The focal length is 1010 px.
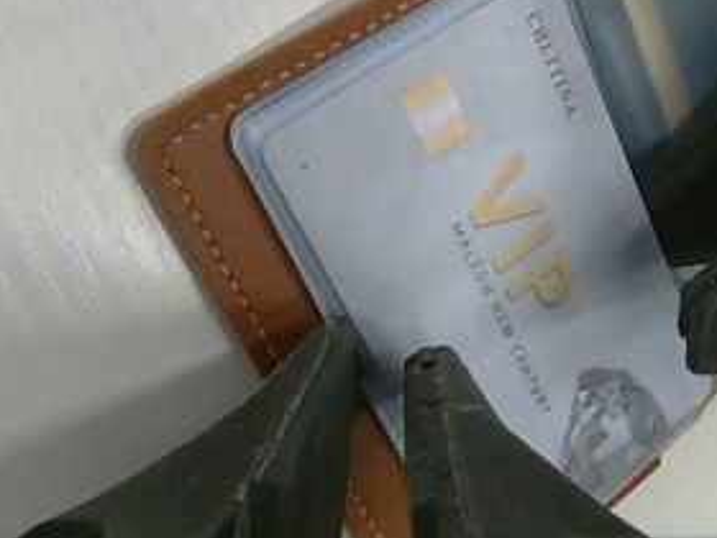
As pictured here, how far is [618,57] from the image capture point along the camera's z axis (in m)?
0.166

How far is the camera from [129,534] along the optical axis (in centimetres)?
7.9

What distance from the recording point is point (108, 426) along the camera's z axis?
0.141 meters

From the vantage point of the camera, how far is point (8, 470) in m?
0.136

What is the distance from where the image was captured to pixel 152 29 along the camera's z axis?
135 millimetres

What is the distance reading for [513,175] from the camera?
158 millimetres

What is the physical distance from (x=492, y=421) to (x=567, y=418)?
0.219 feet

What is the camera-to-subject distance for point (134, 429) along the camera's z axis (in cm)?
14.3

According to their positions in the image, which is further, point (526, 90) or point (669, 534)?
point (669, 534)

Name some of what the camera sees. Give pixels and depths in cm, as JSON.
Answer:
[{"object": "pale blue card", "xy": [485, 234], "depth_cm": 15.7}, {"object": "card holder", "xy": [216, 167], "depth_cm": 14.0}]

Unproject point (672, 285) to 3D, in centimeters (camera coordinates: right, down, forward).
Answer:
(5.6, 0.3, 17.8)

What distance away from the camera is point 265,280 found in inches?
5.72

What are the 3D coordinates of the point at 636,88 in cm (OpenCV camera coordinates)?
(4.8, -3.1, 16.9)

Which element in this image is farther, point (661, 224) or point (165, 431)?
point (661, 224)

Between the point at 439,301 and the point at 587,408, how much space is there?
0.037 metres

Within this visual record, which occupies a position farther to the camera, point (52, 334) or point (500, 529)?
point (52, 334)

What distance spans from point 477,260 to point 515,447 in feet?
0.201

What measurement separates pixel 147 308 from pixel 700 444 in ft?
0.402
